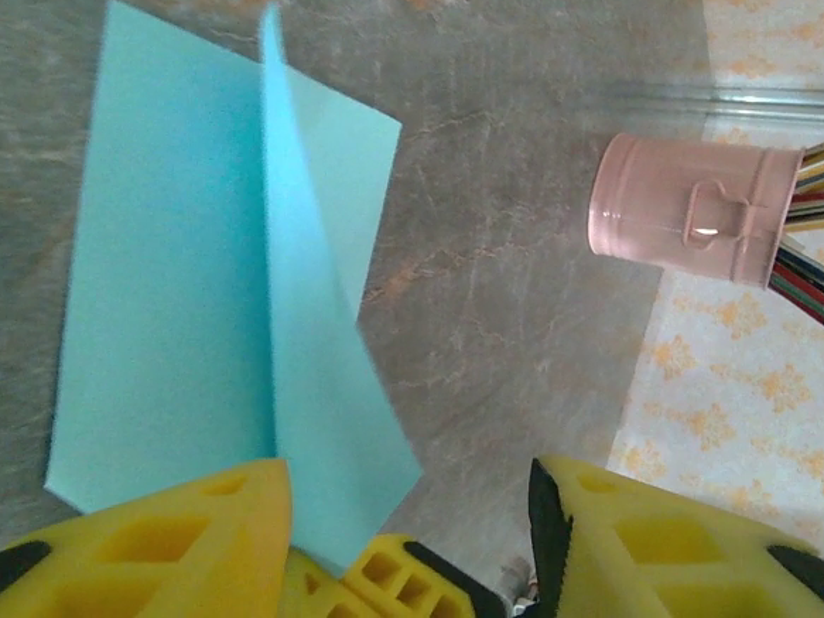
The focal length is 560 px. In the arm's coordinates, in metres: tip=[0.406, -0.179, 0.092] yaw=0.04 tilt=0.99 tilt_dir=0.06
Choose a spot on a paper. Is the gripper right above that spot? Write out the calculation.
Paper: at (209, 307)
Where the gripper would land: (146, 354)
Gap right in the picture ≈ 0.018 m
Gap up in the picture ≈ 0.004 m
Picture right, in the arm's axes = (cos(yaw), sin(yaw)) = (cos(0.04), sin(0.04)) = (0.999, 0.040)
Picture up, in the arm's axes = (-sin(yaw), cos(yaw)) = (-0.040, 0.999)
Move = gap right × picture right + gap up × picture up = 0.018 × (0.999, 0.040) + 0.004 × (-0.040, 0.999) = (0.018, 0.005) m
Goal = tip + move = (0.406, -0.179) + (0.018, 0.005) = (0.424, -0.174) m
Length of the move = √(0.018² + 0.005²) = 0.019 m
Lined up (within 0.02 m)? 0.019 < 0.02, so yes
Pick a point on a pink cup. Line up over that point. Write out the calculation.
Pink cup: at (690, 207)
Where the gripper would land: (146, 354)
Gap right in the picture ≈ 0.317 m
Gap up in the picture ≈ -0.039 m, ignoring height (the point only appears above the landing spot because of the viewpoint)
Picture right, in the arm's axes = (cos(yaw), sin(yaw)) = (cos(0.04), sin(0.04)) = (0.999, 0.040)
Picture up, in the arm's axes = (-sin(yaw), cos(yaw)) = (-0.040, 0.999)
Move = gap right × picture right + gap up × picture up = 0.317 × (0.999, 0.040) + (-0.039) × (-0.040, 0.999) = (0.318, -0.026) m
Goal = tip + move = (0.406, -0.179) + (0.318, -0.026) = (0.724, -0.205) m
Length of the move = √(0.318² + (-0.026)²) = 0.319 m
Lined up to begin with (within 0.02 m)? 0.319 ≥ 0.02, so no
